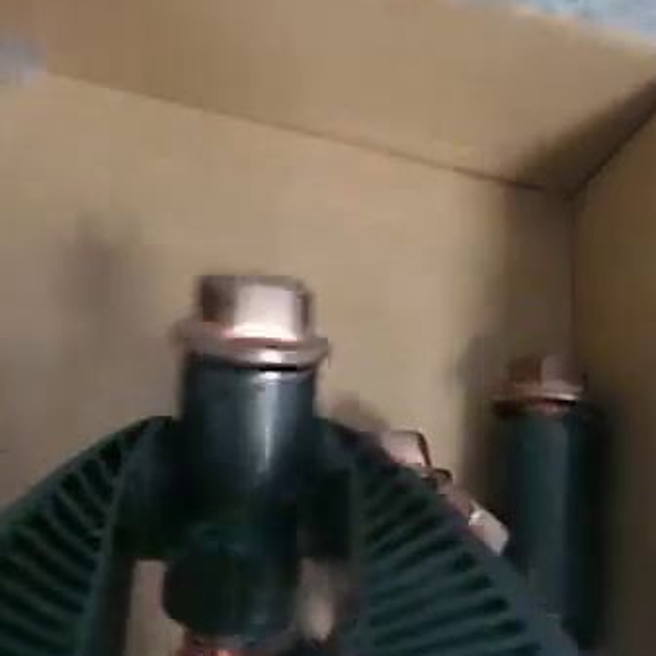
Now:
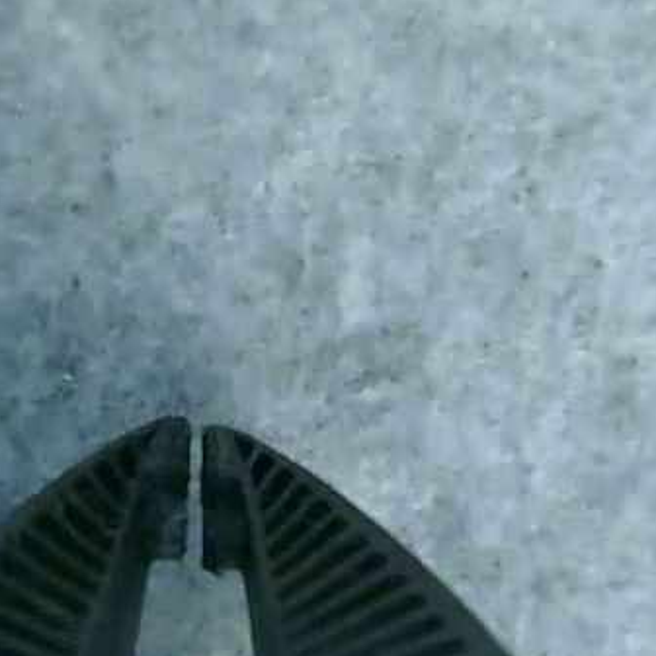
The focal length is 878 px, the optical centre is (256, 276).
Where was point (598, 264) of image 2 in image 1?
out of view
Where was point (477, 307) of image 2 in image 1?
out of view
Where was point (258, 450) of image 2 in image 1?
on the gripper
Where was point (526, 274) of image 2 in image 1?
out of view
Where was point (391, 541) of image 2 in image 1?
on the gripper
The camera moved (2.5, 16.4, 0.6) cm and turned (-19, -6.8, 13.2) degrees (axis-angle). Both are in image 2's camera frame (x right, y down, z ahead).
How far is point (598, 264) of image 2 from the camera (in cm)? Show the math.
Match in image 1: out of view, so can't triangulate
Depth by eye ≈ 13.8 cm
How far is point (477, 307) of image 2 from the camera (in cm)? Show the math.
Match in image 1: out of view, so can't triangulate
Depth by eye ≈ 13.8 cm
